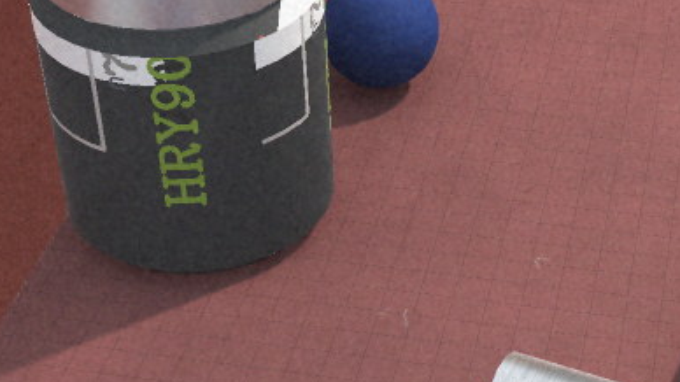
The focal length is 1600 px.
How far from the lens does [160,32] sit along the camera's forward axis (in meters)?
0.449

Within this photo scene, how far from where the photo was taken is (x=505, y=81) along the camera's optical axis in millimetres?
585

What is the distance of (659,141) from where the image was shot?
55.1 cm

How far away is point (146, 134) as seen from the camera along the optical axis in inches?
18.27

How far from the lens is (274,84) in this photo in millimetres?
466

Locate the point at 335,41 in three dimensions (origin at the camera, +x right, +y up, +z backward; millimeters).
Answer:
(-1, 52, -563)

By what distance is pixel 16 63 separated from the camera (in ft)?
4.168

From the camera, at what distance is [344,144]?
0.556 m

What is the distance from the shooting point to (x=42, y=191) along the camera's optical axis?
134.5 cm

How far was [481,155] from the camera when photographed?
548mm

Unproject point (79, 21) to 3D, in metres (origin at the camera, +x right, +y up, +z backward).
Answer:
(-0.073, 0.047, -0.457)
